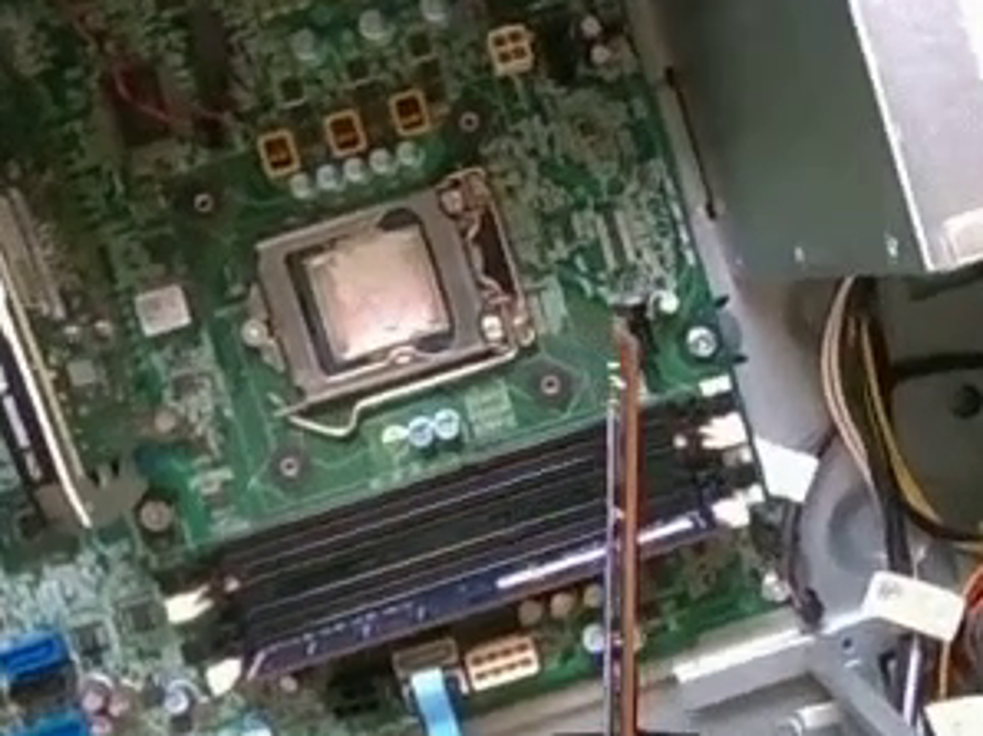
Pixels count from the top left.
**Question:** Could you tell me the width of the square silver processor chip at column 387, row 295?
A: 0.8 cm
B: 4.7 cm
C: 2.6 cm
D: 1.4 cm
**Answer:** B

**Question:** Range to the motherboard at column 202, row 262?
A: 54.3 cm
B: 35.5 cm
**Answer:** B

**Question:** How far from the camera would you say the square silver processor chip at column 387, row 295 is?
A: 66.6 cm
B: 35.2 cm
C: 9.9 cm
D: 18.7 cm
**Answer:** B

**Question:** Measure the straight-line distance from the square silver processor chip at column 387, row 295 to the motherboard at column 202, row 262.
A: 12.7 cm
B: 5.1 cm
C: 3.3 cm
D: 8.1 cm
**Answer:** B

